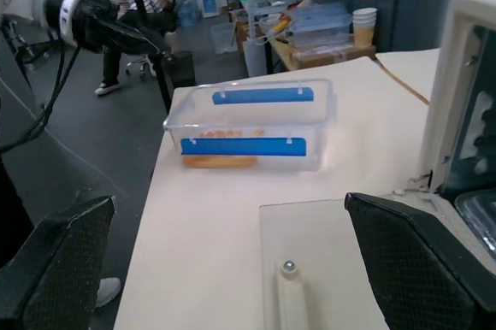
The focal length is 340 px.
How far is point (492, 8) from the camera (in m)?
0.187
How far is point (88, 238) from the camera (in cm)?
8.1
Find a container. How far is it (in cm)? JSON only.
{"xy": [223, 134], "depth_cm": 39.3}
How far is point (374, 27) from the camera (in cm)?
99.3
